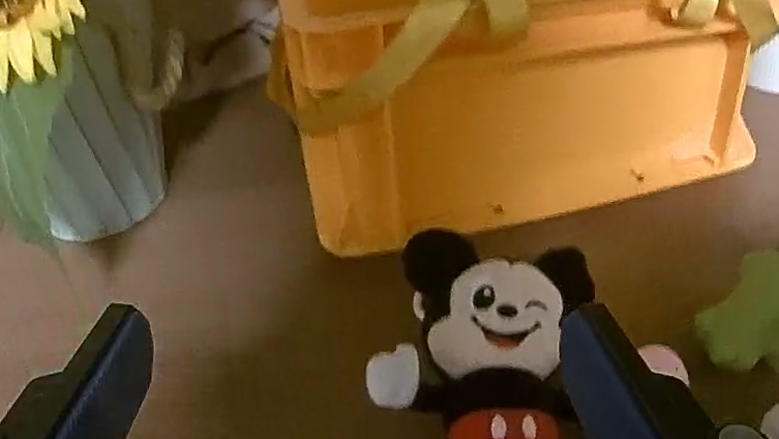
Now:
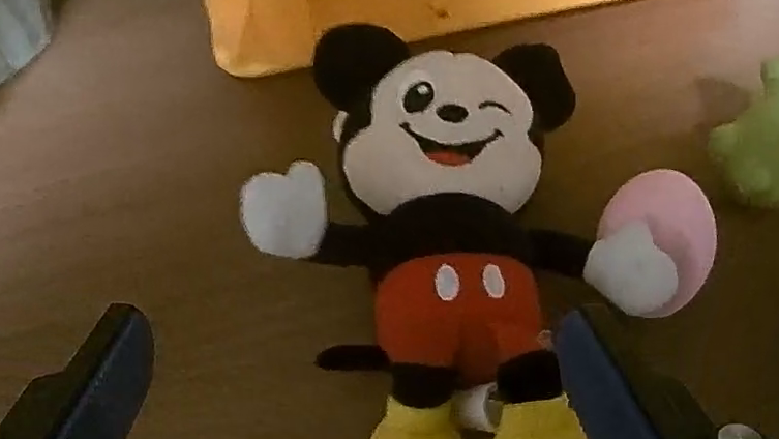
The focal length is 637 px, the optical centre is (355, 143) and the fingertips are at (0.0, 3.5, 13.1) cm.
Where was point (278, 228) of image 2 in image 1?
[388, 389]
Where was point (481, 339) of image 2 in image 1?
out of view
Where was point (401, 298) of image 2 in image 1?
[466, 436]
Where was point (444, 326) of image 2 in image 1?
out of view
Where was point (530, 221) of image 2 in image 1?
[555, 383]
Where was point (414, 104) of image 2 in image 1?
[480, 302]
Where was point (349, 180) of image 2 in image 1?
[432, 353]
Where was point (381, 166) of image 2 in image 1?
[455, 345]
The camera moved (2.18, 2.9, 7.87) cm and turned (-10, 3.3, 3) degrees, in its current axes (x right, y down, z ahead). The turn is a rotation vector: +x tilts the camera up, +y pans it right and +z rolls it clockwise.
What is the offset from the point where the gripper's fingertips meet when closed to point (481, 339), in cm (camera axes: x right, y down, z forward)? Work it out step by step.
In image 1: out of view, so can't triangulate
Estimated depth ≈ 14.2 cm
Right of the camera ≈ 2.9 cm
Down from the camera ≈ 4.6 cm
From the fingertips = (right, down, depth) - fingertips = (2.9, 4.6, 14.2) - (0.0, 3.5, 13.1) = (2.9, 1.1, 1.1) cm
Would closing now pinch that exact spot? maybe
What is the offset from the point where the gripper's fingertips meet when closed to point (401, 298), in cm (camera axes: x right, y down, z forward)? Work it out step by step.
In image 1: (466, 436)
Lens distortion: too large to triangulate
Estimated depth ≈ 15.3 cm
Right of the camera = (x - centre x) * depth / focal length = (401 - 355) * 15.3 / 637 = 1.1 cm
Down from the camera = (y - centre y) * depth / focal length = (298 - 143) * 15.3 / 637 = 3.7 cm
From the fingertips = (right, down, depth) - fingertips = (1.1, 3.7, 15.3) - (0.0, 3.5, 13.1) = (1.1, 0.2, 2.2) cm
Would closing now pinch that exact spot? no
